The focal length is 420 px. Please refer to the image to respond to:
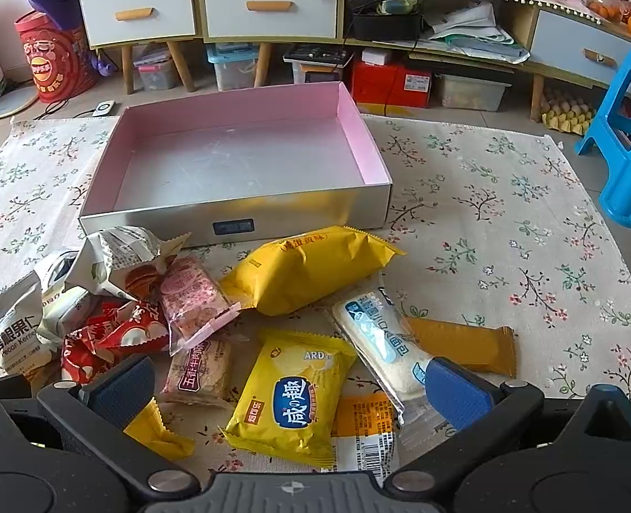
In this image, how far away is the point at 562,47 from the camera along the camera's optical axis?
3.004 ft

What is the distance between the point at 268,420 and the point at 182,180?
0.258 m

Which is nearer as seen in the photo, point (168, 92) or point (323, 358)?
point (323, 358)

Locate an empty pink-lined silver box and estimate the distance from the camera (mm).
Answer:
[236, 160], 406 mm

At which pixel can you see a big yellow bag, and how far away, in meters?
(309, 267), 0.264 meters

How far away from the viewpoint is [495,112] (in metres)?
1.155

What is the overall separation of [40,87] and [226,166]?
4.203 feet

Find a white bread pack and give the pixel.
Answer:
(377, 340)

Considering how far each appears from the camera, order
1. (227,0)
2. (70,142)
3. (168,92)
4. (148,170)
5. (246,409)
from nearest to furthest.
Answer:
(246,409) < (148,170) < (70,142) < (227,0) < (168,92)

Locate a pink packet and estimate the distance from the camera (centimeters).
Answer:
(192, 301), 24.1 centimeters

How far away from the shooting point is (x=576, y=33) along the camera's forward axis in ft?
2.864

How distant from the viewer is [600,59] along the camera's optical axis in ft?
2.961

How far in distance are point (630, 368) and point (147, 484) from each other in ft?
1.136

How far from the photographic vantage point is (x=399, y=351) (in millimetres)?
234

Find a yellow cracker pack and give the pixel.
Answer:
(292, 401)

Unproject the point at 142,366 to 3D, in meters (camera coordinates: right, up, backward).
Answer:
(-0.051, -0.033, -0.113)

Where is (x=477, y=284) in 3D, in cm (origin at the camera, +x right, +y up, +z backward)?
(12.8, -2.2, -31.0)

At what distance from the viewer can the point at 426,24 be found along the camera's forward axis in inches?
38.75

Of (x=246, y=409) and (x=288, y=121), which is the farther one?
(x=288, y=121)

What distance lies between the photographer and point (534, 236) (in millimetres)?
350

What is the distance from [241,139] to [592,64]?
1.113 m

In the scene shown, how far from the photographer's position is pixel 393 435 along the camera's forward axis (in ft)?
0.712
